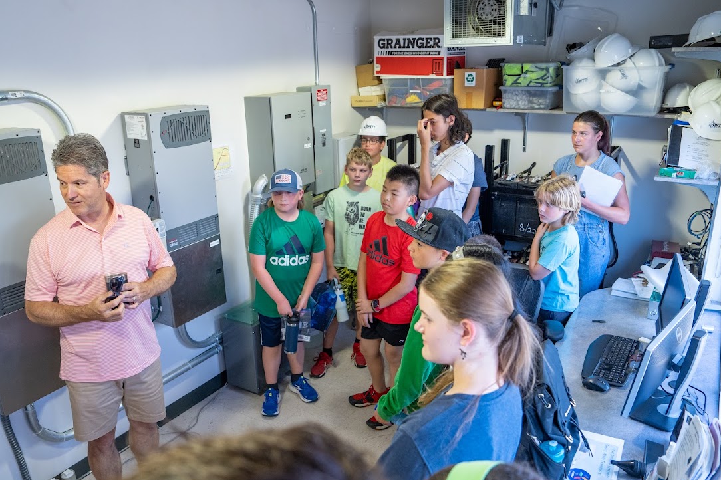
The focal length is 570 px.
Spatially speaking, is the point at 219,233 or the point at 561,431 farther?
the point at 219,233

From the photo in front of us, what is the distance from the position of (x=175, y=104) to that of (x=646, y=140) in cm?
329

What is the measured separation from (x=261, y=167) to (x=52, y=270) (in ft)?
5.80

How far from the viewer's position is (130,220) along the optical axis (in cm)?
254

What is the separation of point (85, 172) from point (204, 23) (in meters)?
1.57

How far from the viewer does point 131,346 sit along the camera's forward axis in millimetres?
2531

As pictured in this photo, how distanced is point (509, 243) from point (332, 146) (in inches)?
64.1

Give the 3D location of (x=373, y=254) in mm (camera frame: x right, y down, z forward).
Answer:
(72, 85, 3243)

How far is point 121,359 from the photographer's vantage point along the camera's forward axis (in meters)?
2.50

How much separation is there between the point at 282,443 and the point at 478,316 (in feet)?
3.42

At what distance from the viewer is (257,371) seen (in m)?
3.78

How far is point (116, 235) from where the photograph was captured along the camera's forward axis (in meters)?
2.47

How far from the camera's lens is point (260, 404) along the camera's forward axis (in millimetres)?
3727

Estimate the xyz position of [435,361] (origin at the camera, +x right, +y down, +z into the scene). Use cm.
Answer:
(21, 34, 160)

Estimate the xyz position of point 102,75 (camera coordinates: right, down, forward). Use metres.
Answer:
(-1.31, -0.84, 2.91)

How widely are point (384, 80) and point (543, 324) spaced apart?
286 centimetres

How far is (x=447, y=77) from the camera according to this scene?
468 centimetres

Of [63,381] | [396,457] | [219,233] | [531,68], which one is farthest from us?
[531,68]

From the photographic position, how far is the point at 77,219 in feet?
7.77

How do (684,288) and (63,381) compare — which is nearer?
(684,288)

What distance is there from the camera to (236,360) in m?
3.85

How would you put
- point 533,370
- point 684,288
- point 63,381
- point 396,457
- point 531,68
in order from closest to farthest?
1. point 396,457
2. point 533,370
3. point 684,288
4. point 63,381
5. point 531,68

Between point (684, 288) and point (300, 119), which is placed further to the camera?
point (300, 119)
